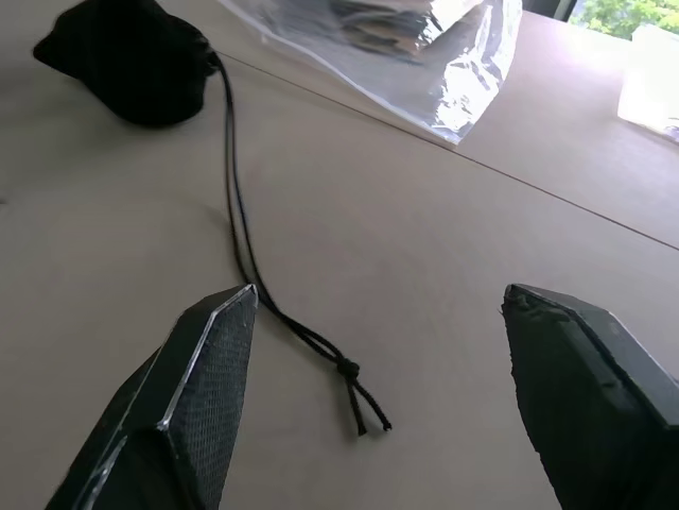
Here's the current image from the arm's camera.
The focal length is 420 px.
### The knot at 345,370 is how far from the camera, in metres?
The image puts the knot at 345,370 at a depth of 0.170 m.

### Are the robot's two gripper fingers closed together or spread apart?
The two gripper fingers are spread wide apart.

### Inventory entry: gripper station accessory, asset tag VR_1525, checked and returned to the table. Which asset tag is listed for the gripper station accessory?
The asset tag listed is VR_1525.

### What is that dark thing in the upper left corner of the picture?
It looks like a small black fabric pouch with a drawstring.

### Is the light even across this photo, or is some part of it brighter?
The light is uneven, with the upper right much brighter and slightly washed out.

### Tell me the distance between the camera and the spot at 346,368. (Unit: metres)
The camera depth at the spot at 346,368 is 0.170 m.

